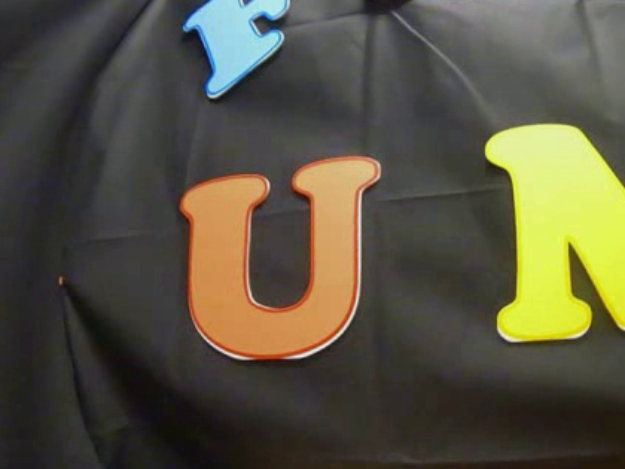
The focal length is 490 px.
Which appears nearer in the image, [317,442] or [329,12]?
[317,442]

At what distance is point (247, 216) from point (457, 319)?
0.326m

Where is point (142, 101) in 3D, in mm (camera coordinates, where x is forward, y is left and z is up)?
(812, 332, 282)

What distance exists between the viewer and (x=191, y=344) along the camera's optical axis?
25.82 inches

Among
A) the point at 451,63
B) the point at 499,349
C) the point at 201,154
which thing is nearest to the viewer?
the point at 499,349

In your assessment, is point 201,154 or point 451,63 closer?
point 451,63

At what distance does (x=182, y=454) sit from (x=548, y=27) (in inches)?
35.35

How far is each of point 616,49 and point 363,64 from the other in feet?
1.118

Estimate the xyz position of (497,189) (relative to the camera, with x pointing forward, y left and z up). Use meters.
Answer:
(0.514, -0.205, 0.063)

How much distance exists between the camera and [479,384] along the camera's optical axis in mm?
473

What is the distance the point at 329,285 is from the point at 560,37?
1.561ft

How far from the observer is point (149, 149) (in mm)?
773

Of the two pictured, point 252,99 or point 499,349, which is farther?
point 252,99

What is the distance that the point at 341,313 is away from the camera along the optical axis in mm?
566

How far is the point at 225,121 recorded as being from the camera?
0.726 m

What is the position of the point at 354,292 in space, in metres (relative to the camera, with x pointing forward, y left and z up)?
(0.564, -0.051, -0.078)

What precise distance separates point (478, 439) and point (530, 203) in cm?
31.7

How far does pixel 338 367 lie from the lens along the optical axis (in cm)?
55.6

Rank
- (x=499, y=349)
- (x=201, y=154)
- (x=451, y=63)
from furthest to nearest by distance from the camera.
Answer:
1. (x=201, y=154)
2. (x=451, y=63)
3. (x=499, y=349)

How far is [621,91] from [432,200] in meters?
0.285

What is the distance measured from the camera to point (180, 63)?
808mm

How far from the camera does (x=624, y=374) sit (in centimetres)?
40.0

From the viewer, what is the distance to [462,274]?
51.0 cm
